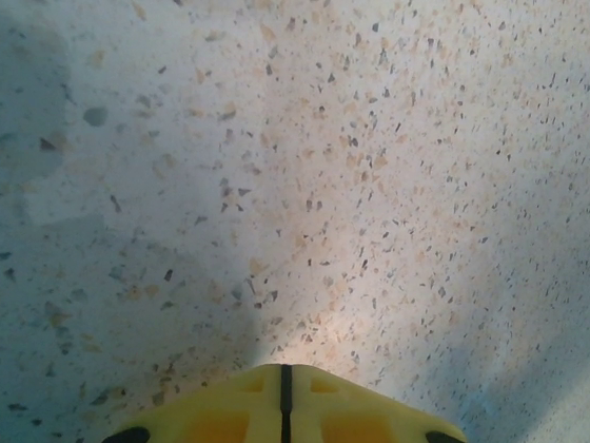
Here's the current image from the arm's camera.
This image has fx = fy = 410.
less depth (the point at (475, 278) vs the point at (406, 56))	the point at (406, 56)
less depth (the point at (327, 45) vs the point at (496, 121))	the point at (327, 45)
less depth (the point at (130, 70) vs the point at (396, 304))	the point at (130, 70)
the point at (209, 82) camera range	8 cm
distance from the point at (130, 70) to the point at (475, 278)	14 cm
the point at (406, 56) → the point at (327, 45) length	3 cm
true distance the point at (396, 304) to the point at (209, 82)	9 cm
